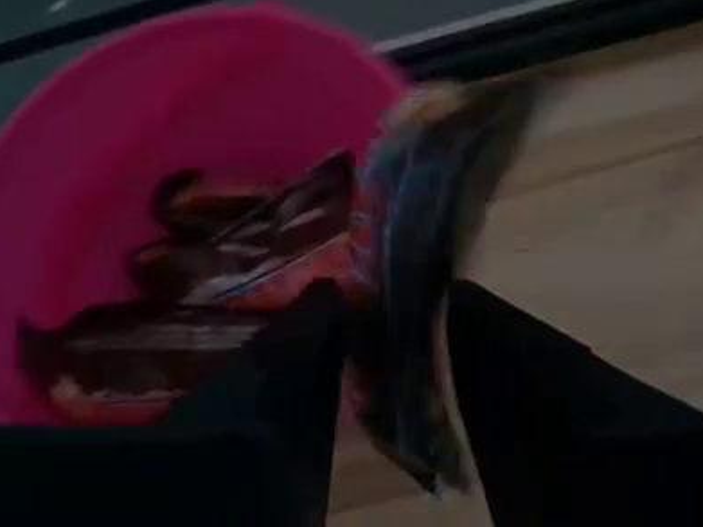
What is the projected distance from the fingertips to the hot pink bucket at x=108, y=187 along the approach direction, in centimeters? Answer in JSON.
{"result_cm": 11.4}

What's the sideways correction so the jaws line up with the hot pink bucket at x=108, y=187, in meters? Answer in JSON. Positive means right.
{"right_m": -0.101}

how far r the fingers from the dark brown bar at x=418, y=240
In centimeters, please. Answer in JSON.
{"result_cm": 1.5}

